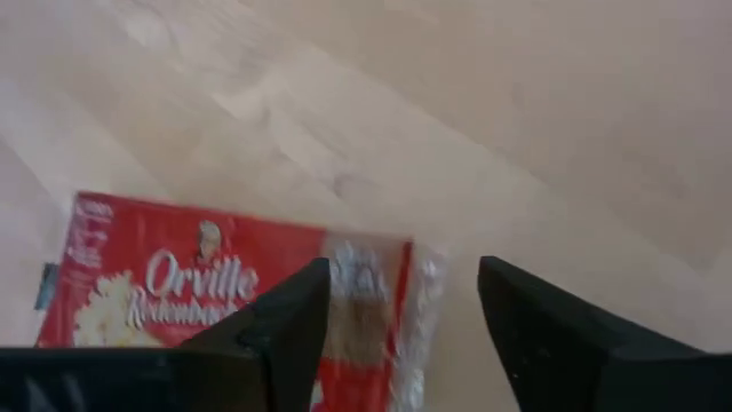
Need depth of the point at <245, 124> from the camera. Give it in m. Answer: 0.164 metres.
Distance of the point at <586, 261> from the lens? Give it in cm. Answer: 11.4 centimetres.
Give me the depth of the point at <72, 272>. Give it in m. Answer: 0.157 metres.
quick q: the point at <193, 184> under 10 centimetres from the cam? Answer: No.
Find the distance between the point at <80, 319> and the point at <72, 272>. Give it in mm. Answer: 21 millimetres.
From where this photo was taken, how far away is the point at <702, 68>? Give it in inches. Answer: 4.5 inches.
